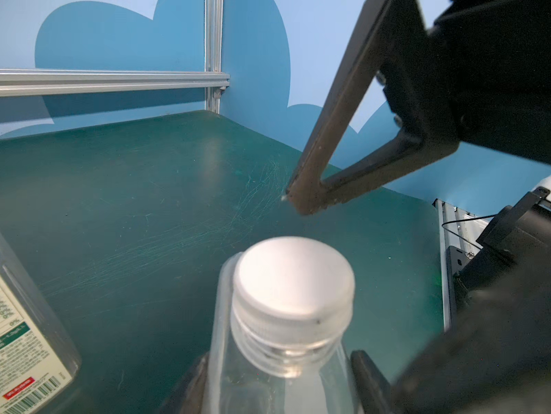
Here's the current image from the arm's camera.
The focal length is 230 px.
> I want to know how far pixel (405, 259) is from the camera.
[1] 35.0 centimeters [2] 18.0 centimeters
1
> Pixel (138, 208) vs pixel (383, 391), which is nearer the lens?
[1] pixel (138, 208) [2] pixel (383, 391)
2
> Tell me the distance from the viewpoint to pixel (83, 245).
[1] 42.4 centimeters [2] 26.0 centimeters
2
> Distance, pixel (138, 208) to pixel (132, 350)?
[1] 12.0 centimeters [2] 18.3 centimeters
2
